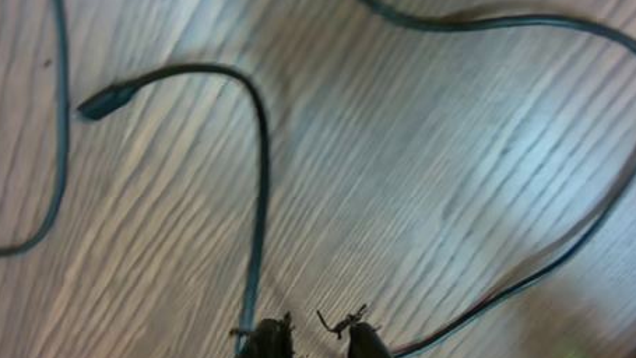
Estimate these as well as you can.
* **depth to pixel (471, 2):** 20.5 centimetres.
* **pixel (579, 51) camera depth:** 21.5 centimetres.
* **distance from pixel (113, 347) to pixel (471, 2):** 28.5 centimetres.
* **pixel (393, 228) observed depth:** 25.5 centimetres.
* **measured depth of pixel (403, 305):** 27.8 centimetres.
